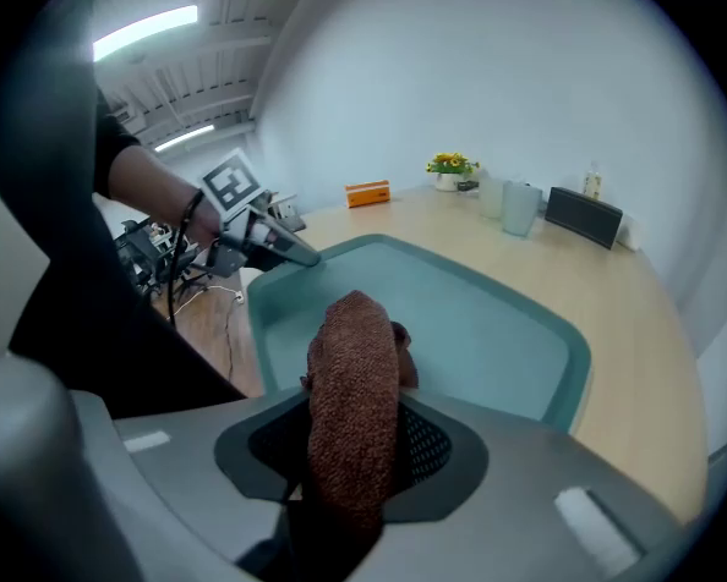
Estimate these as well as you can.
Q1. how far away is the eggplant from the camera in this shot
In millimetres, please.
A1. No eggplant in view, so I can't say.

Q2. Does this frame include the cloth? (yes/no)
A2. yes

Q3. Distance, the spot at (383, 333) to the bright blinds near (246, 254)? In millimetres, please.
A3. I don't see the bright blinds anywhere in the frame.

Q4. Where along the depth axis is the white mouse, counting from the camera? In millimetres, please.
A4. I can't tell, because I don't see any white mouse.

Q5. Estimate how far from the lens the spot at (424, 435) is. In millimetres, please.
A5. Roughly 62 mm.

